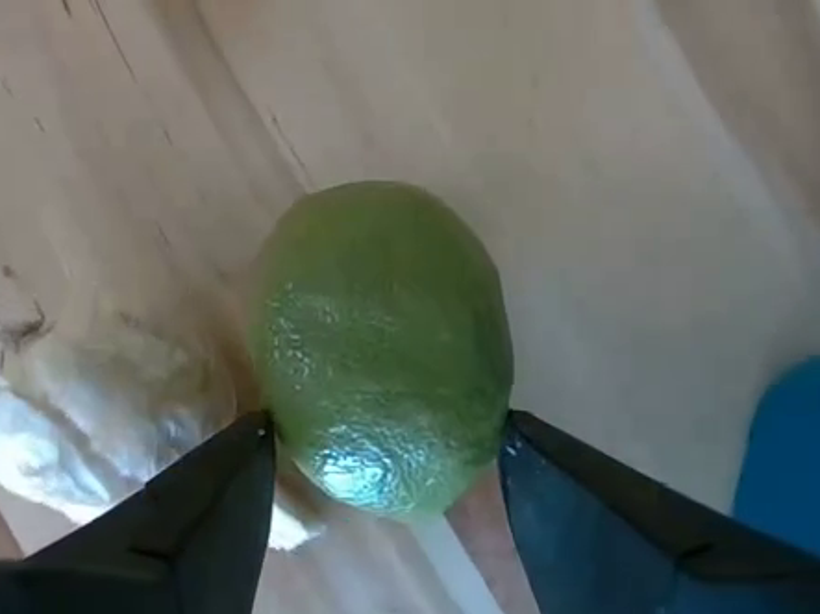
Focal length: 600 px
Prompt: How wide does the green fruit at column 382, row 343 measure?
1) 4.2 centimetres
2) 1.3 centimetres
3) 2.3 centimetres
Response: 1

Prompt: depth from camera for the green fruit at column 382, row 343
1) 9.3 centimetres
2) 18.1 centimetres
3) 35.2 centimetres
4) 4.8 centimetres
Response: 1

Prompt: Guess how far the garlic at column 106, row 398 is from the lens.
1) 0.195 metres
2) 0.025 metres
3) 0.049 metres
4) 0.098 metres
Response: 4

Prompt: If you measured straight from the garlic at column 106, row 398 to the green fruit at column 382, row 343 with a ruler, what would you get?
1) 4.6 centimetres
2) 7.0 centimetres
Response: 1

